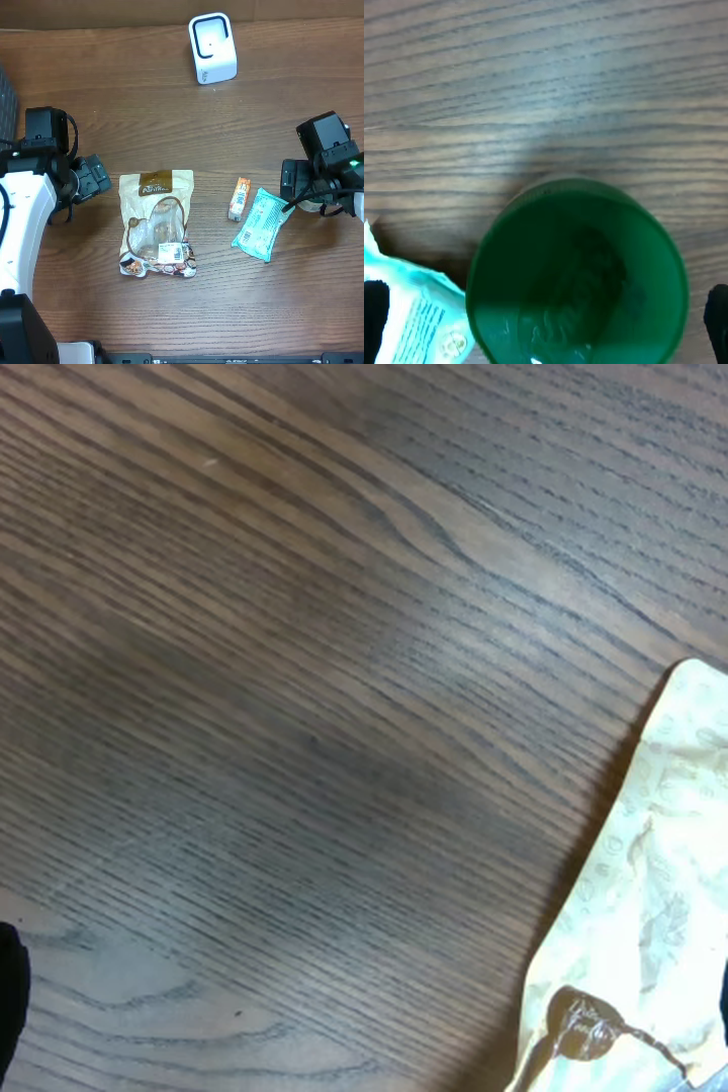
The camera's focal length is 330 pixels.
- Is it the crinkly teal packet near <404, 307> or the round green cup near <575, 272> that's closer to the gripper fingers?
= round green cup
